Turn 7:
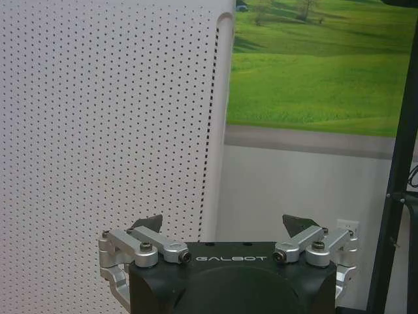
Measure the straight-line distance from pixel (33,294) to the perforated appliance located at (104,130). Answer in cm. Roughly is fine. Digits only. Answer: 45
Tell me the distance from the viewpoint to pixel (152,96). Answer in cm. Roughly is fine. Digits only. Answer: 55
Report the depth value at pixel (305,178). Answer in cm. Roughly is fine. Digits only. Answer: 103
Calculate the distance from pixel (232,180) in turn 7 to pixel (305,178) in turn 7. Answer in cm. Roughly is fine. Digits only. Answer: 29
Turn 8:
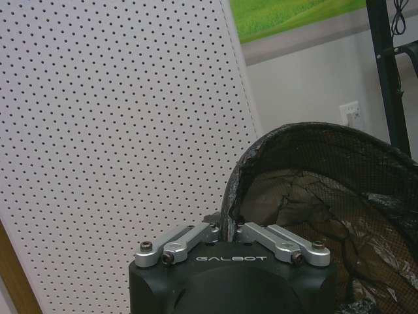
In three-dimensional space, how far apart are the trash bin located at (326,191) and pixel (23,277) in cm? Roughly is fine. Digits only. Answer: 65
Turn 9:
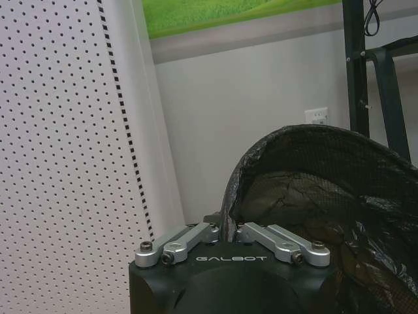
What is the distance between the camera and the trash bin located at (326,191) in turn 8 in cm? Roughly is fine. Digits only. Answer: 28
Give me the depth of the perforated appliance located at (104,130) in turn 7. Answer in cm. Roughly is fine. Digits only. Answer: 57
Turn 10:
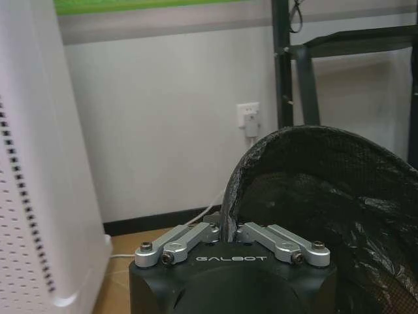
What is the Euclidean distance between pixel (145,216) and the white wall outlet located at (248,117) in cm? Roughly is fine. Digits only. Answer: 53
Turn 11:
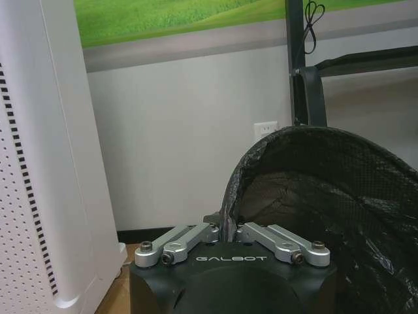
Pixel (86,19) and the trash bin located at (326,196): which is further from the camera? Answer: pixel (86,19)
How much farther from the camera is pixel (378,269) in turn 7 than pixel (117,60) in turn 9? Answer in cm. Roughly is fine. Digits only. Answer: 46
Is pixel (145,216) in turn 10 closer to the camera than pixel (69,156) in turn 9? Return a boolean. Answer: False
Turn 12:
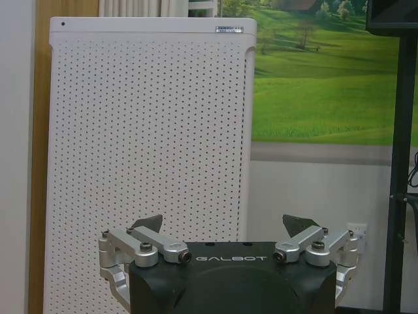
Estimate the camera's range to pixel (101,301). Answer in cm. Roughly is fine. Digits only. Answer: 68
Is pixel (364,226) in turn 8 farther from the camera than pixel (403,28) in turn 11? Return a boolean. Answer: False
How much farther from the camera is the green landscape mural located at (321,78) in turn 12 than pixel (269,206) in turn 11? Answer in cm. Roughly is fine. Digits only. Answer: 83
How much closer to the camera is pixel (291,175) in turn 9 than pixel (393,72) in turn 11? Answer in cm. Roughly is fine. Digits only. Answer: 58
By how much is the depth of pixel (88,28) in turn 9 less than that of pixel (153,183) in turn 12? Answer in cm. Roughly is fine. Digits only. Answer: 25
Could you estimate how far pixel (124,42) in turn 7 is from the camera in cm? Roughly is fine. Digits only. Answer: 54
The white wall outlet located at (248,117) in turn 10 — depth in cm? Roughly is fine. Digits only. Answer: 91
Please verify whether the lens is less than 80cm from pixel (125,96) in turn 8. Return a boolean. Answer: True
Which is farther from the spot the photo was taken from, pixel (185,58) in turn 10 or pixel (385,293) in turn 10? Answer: pixel (185,58) in turn 10
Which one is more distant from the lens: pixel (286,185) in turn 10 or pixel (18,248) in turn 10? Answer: pixel (18,248) in turn 10
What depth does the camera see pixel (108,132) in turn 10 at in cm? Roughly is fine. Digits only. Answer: 89
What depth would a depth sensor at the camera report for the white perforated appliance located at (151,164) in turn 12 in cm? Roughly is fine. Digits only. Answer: 66
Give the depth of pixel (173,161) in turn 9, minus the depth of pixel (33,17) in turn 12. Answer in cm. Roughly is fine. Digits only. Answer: 27
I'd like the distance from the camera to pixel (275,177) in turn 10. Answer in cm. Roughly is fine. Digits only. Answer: 27
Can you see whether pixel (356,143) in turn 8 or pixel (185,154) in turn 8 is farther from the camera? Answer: pixel (185,154) in turn 8
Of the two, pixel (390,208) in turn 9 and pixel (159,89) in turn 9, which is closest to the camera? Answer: pixel (390,208) in turn 9
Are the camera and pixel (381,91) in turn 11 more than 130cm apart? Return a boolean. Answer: False
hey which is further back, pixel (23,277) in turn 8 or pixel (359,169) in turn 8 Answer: pixel (23,277) in turn 8
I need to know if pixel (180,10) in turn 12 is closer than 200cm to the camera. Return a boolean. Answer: True
